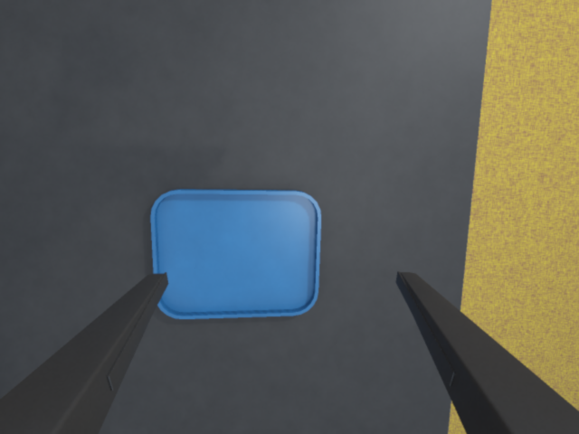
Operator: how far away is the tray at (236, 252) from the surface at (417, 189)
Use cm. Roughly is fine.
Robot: 25 cm.
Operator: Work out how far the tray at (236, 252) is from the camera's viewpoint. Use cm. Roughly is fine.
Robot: 42 cm.
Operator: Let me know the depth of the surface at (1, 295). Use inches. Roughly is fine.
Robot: 16 in.
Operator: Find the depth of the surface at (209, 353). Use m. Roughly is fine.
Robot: 0.44 m.
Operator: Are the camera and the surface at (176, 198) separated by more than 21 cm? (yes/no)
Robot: Yes.
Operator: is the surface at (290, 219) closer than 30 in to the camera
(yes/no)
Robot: Yes.
